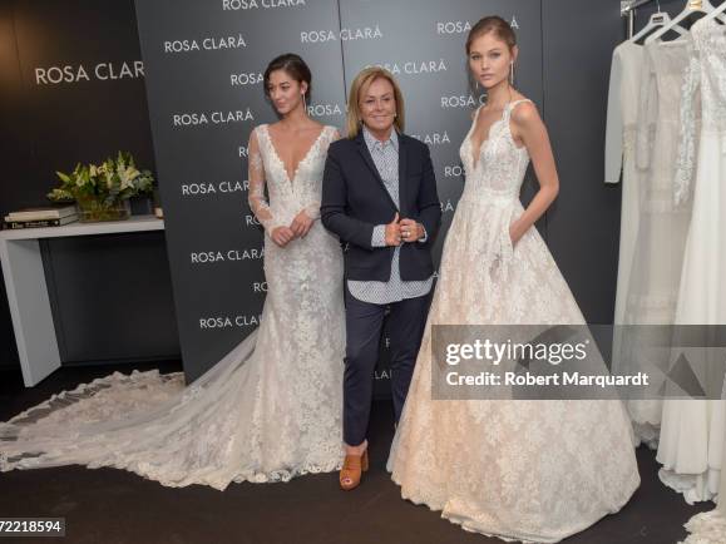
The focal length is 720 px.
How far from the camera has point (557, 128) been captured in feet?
12.3

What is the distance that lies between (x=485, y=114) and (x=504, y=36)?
0.31 meters

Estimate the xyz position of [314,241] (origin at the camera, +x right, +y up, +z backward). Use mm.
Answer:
(-230, 144, -3388)

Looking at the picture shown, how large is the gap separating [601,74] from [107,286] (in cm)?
348

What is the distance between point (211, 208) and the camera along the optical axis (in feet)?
12.9

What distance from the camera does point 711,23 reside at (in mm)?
2738

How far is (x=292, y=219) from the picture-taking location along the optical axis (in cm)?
335

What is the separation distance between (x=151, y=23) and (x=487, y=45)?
6.20ft

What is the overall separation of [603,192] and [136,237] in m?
3.08

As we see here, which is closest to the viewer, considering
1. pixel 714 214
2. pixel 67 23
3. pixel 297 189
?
pixel 714 214

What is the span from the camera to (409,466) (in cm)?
304

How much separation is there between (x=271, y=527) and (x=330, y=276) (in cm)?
116

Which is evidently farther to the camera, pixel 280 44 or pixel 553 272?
pixel 280 44

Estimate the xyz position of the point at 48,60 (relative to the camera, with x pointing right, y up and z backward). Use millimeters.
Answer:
(-2066, 1387, -4733)

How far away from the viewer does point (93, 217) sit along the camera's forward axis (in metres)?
4.67

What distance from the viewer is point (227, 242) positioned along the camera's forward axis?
13.0 feet

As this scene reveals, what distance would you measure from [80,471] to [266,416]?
0.98 metres

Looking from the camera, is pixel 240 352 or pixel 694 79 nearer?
pixel 694 79

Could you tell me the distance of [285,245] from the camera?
130 inches

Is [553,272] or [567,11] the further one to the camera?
[567,11]

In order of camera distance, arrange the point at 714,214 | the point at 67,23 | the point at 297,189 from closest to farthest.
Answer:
the point at 714,214 → the point at 297,189 → the point at 67,23

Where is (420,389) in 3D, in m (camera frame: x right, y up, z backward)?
(0.24, -0.49, -3.04)

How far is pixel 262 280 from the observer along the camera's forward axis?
4011 mm
